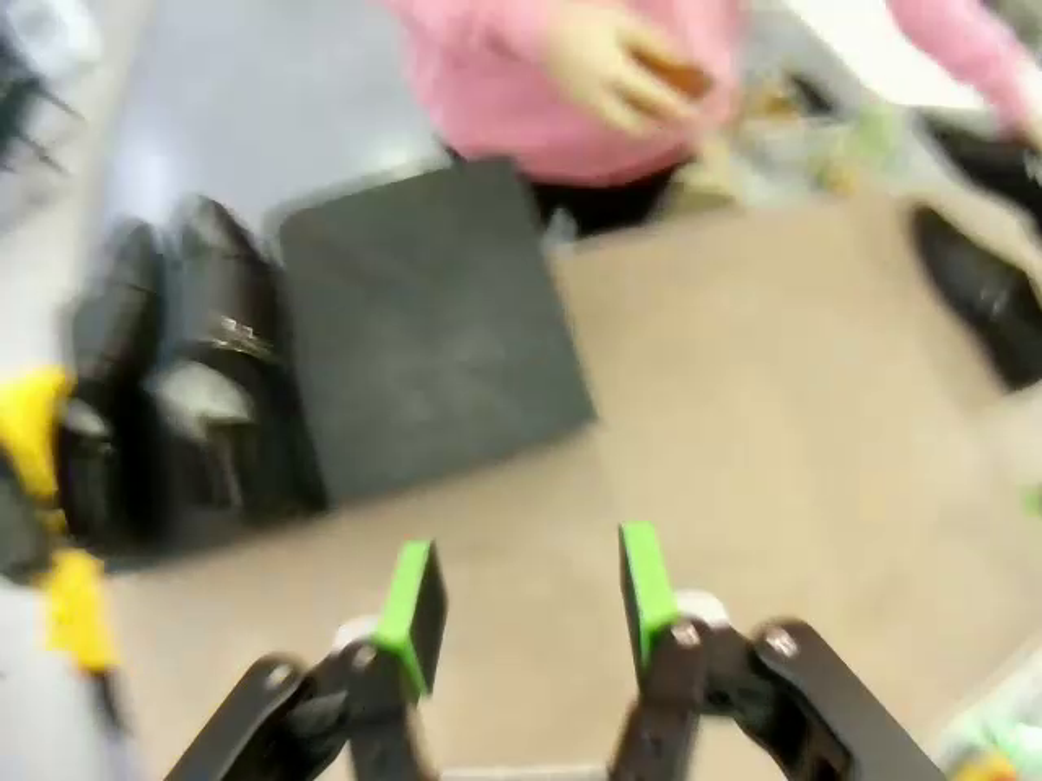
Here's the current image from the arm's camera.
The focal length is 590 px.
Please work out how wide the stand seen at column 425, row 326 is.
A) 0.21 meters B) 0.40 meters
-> A
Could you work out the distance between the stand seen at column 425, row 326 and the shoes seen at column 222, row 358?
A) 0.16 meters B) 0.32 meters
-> A
